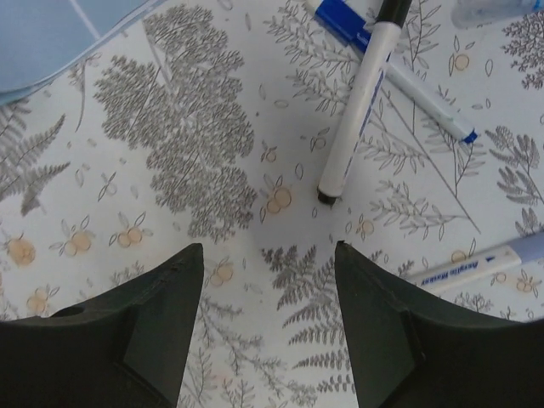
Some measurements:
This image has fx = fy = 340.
Does the black cap located at column 393, row 12 appear on the left or right relative to the tool tip? right
Estimate how far from the lens the black cap located at column 393, row 12 is. (in millimetres) Digits only. 149
